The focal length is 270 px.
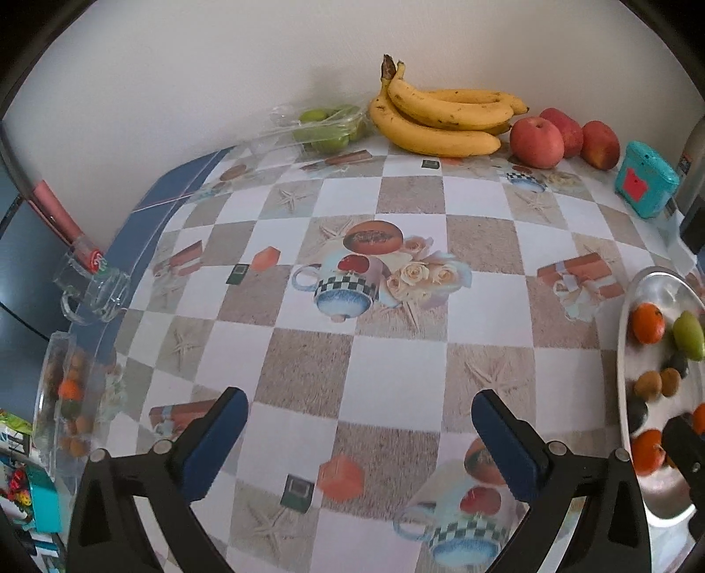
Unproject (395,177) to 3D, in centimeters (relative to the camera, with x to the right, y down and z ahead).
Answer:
(4.2, -14.6, 27.1)

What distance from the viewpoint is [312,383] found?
18.4 centimetres

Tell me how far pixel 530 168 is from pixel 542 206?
8.0cm

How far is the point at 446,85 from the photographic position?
0.291 metres

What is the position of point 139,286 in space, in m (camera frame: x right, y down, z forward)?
(-0.302, -0.033, 0.285)

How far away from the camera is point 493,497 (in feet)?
0.402

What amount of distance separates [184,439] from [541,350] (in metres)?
0.212

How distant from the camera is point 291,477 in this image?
15.2 centimetres

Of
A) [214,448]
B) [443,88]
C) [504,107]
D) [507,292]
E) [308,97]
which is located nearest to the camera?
[214,448]

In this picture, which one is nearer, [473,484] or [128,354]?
[473,484]

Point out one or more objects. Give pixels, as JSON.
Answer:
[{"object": "glass mug", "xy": [95, 287]}, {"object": "clear container", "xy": [66, 397]}, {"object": "tray", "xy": [626, 309]}]

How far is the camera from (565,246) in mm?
194

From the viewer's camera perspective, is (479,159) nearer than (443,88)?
Yes

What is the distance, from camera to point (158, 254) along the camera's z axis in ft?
0.995

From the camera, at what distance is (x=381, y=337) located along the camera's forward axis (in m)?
0.192

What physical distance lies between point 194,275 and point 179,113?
435mm

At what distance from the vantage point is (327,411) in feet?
0.566

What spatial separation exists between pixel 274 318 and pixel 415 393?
126 mm
